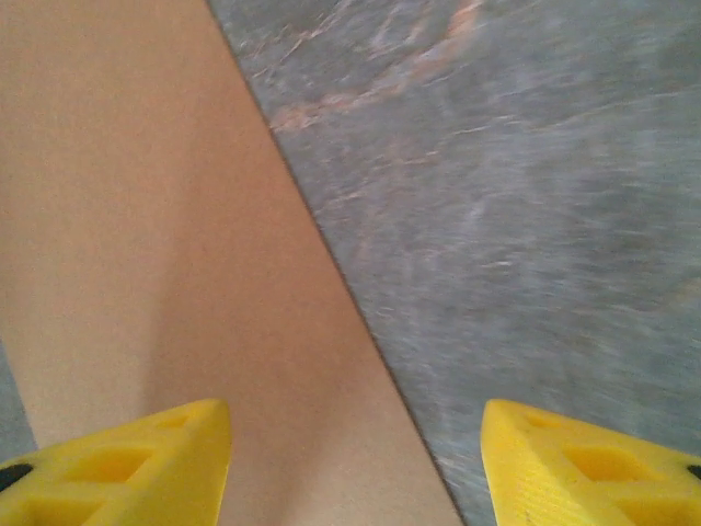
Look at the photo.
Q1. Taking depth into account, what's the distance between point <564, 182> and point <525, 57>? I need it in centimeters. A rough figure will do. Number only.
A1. 4

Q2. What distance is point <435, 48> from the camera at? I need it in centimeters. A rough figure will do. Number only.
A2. 14

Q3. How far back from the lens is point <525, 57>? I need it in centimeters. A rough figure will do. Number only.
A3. 13

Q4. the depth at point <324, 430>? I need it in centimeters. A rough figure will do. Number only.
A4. 18

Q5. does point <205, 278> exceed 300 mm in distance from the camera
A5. no

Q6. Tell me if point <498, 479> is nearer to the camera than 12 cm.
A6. yes

